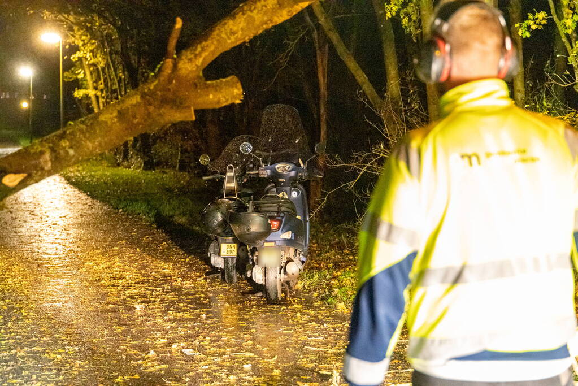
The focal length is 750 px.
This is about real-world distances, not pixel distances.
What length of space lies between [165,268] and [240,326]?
12.1 feet

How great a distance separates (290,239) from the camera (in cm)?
825

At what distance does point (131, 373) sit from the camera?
5992mm

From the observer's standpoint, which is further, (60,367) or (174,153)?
(174,153)

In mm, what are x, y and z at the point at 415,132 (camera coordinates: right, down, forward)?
(363, -174, 2150)

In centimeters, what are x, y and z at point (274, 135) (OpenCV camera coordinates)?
(-18, -72, 943)

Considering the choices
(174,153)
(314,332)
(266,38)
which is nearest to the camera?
(314,332)

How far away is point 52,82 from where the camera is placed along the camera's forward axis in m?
64.9

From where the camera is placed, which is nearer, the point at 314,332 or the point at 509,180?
the point at 509,180

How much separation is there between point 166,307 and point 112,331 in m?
1.13

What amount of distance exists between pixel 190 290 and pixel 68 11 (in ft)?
43.1

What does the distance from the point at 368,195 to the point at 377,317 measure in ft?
30.5

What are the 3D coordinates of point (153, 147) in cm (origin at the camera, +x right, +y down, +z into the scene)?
(-600, -200, 3312)

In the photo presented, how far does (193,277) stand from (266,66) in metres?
12.4

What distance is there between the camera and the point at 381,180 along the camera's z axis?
213cm

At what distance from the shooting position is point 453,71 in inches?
86.9

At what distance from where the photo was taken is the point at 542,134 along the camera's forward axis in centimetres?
217

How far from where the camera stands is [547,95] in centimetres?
1005

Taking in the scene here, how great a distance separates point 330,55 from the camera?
18391 mm

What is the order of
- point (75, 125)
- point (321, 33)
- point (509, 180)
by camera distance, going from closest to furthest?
point (509, 180)
point (75, 125)
point (321, 33)

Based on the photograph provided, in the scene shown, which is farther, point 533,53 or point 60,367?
point 533,53

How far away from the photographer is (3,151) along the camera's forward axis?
45.2m

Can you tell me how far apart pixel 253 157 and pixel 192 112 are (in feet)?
18.3
